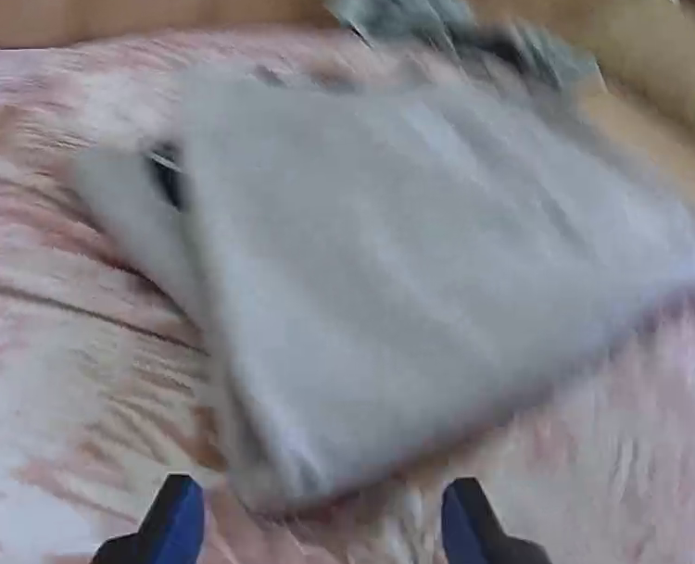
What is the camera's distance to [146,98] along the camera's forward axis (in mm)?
319

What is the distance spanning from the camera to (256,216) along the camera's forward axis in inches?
8.45

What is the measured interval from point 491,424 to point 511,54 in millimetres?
498

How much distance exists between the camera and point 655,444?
0.703 ft

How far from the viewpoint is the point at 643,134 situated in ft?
2.269

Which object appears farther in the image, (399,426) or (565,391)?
(565,391)

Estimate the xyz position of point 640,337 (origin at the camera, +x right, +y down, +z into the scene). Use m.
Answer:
(0.150, 0.024, 0.265)

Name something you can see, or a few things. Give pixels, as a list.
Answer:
- light grey folded garment (409, 270)

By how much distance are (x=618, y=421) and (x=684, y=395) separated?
58 millimetres

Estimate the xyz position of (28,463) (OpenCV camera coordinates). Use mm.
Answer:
(-84, 45, 128)

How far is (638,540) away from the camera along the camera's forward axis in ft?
0.572

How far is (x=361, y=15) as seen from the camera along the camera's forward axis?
20.19 inches

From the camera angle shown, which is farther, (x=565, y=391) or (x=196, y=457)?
(x=565, y=391)

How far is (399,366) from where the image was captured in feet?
0.607

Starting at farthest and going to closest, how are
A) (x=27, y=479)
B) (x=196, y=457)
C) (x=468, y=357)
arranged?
(x=468, y=357) > (x=196, y=457) > (x=27, y=479)

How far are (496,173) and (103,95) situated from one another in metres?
0.237

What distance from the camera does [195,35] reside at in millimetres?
419

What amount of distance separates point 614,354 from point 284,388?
16.8cm
